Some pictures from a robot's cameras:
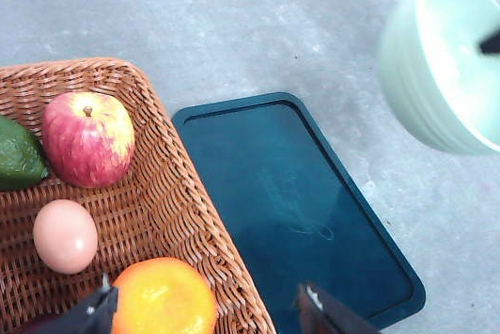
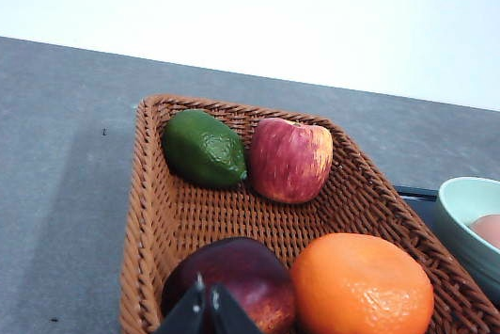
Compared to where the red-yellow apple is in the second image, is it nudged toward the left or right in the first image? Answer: Left
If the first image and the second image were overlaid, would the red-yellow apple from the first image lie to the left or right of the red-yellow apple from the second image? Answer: Left
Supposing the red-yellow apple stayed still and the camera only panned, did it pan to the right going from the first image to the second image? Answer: No
